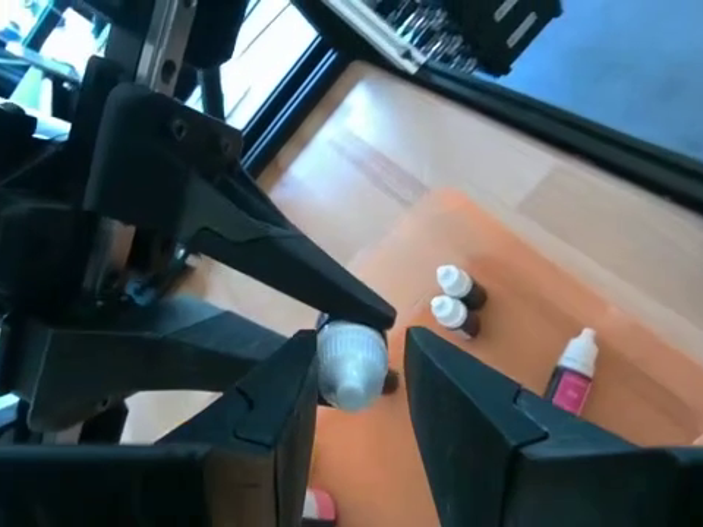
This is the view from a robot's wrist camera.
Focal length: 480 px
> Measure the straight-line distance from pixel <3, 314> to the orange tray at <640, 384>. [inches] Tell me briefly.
A string stretched from pixel <3, 314> to the orange tray at <640, 384> would measure 11.0 in.
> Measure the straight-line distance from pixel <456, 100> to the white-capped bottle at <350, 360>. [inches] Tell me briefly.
A string stretched from pixel <456, 100> to the white-capped bottle at <350, 360> would measure 14.2 in.
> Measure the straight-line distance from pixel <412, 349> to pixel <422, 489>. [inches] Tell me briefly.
A string stretched from pixel <412, 349> to pixel <422, 489> would measure 9.0 in.
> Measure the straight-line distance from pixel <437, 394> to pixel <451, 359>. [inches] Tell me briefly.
A string stretched from pixel <437, 394> to pixel <451, 359> would measure 0.3 in.
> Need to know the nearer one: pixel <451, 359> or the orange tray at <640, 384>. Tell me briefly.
Of pixel <451, 359> and the orange tray at <640, 384>, the lower depth value goes to pixel <451, 359>.
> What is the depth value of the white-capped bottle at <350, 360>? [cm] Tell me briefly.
The white-capped bottle at <350, 360> sits 10.9 cm from the camera.
